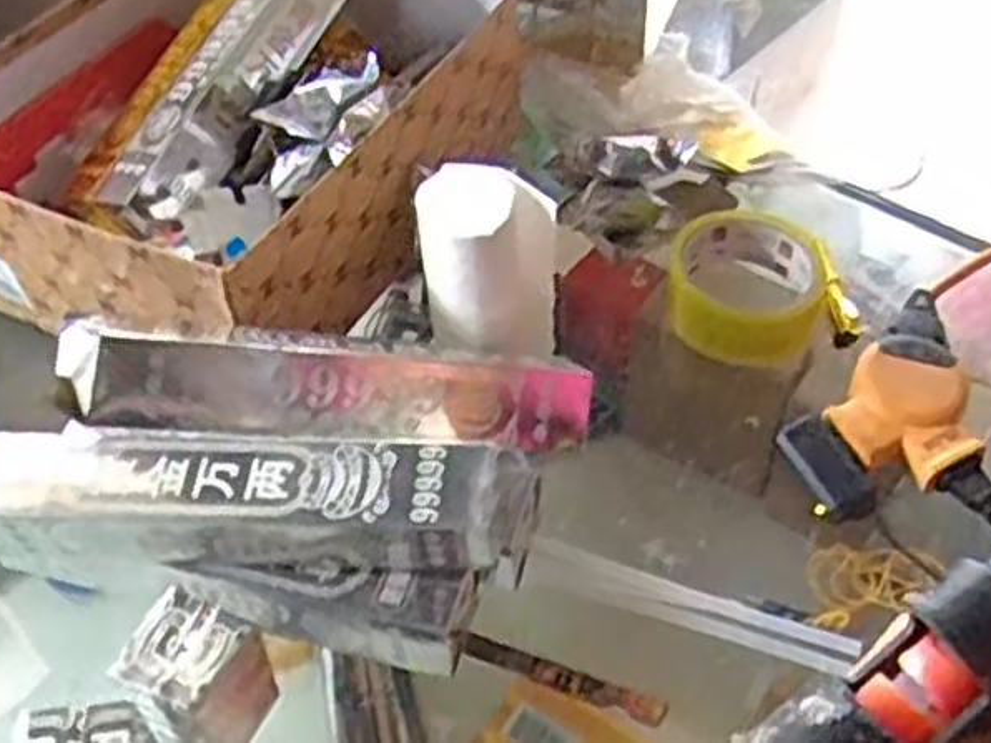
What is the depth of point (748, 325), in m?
0.66
